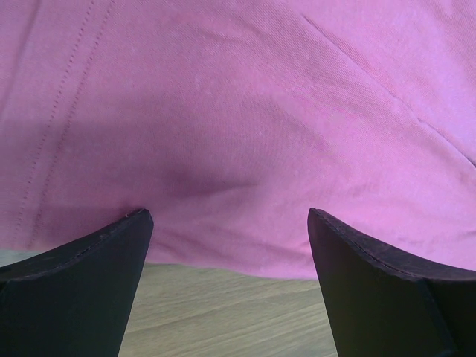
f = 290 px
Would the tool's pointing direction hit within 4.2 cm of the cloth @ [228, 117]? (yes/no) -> Yes.
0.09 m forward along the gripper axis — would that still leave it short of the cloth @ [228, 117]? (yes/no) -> No.
